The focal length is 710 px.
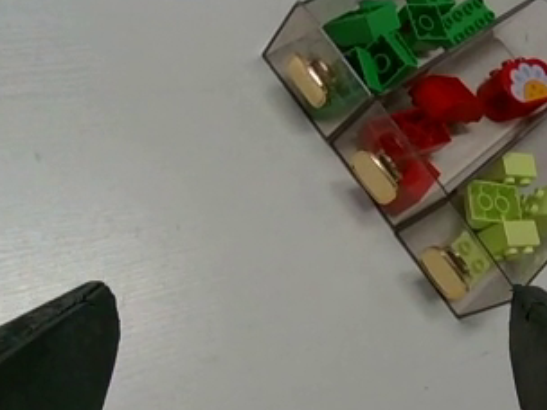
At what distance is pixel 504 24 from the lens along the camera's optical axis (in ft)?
1.96

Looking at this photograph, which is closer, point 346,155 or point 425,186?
point 425,186

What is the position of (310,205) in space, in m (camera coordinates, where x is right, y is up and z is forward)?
(0.026, -0.001, 0.481)

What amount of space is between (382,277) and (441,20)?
8.63 inches

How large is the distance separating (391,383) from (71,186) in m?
0.23

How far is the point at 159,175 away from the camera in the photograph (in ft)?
1.46

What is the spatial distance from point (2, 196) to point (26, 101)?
6.2cm

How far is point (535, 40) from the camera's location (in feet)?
1.94

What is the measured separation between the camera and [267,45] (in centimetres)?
51.3

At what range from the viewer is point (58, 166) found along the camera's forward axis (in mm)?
424

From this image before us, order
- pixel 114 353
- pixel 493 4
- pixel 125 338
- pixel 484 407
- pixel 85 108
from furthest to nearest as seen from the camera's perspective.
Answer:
pixel 493 4 > pixel 484 407 > pixel 85 108 > pixel 125 338 > pixel 114 353

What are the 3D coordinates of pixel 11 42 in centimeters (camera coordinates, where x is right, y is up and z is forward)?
(-15.6, 9.7, 44.0)

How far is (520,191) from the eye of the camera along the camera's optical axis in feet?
1.85

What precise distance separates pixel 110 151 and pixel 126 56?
0.07m

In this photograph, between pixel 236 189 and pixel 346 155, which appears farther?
pixel 346 155

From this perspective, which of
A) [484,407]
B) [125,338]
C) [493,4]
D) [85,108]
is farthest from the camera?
[493,4]

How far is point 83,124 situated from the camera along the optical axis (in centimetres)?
43.9

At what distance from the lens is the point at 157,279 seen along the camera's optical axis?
422mm

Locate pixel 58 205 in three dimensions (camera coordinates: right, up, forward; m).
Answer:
(-0.122, -0.001, 0.416)

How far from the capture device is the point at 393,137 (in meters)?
0.45

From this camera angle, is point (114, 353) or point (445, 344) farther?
point (445, 344)

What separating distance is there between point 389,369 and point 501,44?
12.62 inches

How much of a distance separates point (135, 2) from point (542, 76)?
327 mm
